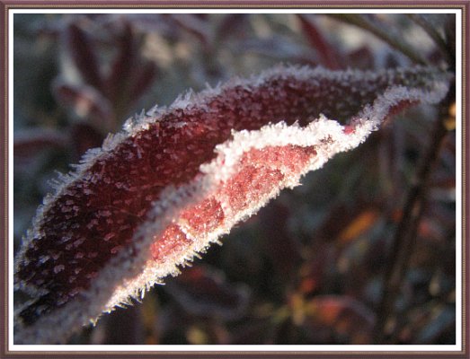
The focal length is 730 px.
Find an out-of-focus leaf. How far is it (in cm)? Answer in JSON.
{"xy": [208, 293], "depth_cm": 15.9}
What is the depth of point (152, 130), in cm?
9.8
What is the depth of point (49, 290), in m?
0.097
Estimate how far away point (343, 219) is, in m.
0.163
